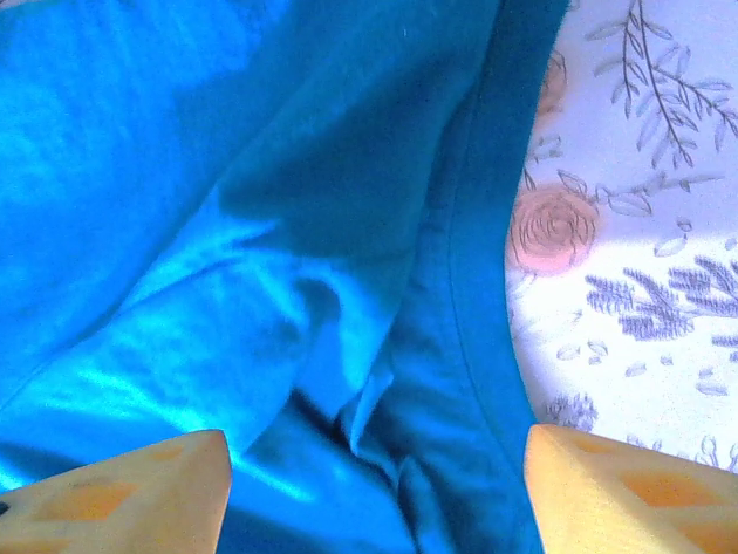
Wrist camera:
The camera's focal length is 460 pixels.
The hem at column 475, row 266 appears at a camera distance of 5.3in.
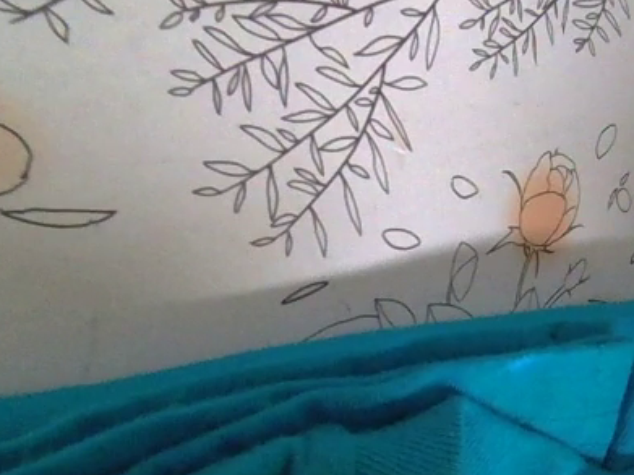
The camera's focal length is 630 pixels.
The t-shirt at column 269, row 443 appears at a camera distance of 3.1in.
